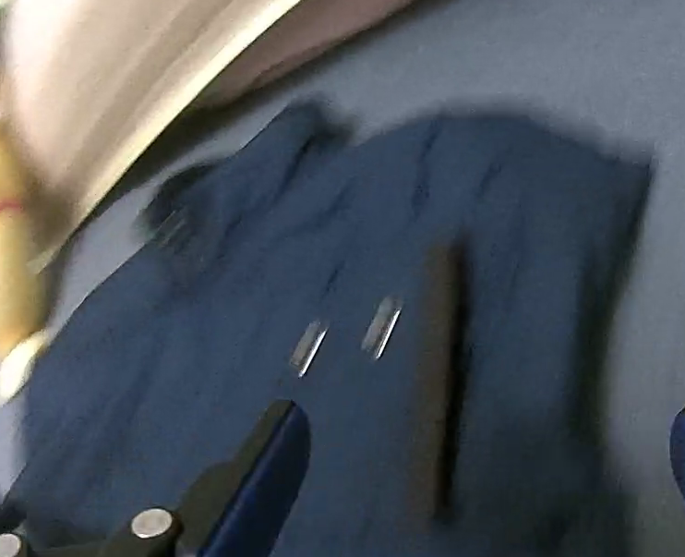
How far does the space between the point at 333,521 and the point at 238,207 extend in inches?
8.36

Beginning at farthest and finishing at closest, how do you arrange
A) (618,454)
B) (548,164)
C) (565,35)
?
(565,35) > (548,164) > (618,454)

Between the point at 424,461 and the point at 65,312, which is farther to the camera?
the point at 65,312

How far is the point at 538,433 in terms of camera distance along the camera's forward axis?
0.579 feet

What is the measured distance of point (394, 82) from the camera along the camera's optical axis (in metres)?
0.411

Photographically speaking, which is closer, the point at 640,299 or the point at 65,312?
the point at 640,299

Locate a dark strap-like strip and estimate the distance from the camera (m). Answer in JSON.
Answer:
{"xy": [439, 379], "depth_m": 0.202}

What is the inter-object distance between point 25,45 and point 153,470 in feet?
1.705

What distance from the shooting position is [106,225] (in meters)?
0.654

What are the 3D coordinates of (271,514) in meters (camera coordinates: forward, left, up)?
(0.096, 0.014, -0.042)

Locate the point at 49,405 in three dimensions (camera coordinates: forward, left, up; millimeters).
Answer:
(438, 258, -108)

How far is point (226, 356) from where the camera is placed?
0.312 meters

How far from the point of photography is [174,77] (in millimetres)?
522

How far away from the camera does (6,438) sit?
49.9 centimetres

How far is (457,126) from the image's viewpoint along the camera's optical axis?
0.272 meters

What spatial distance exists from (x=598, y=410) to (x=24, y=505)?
43.9cm

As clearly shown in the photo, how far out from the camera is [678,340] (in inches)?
6.73

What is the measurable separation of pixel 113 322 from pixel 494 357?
327mm
